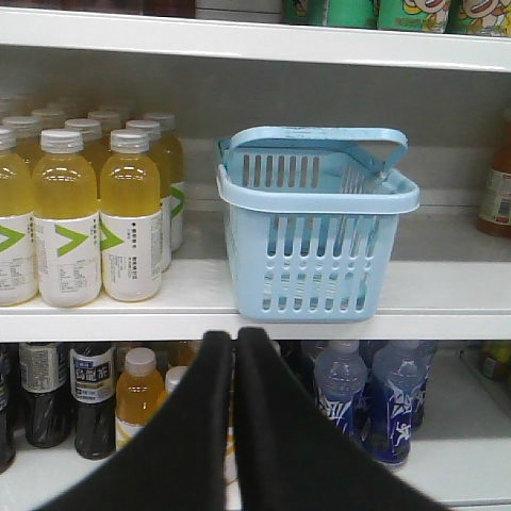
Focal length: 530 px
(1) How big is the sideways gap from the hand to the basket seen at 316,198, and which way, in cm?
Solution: Should be 8.0cm to the right.
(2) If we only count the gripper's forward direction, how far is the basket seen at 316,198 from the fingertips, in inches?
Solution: Roughly 14.1in.
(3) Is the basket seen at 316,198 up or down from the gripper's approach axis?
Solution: Shift down.
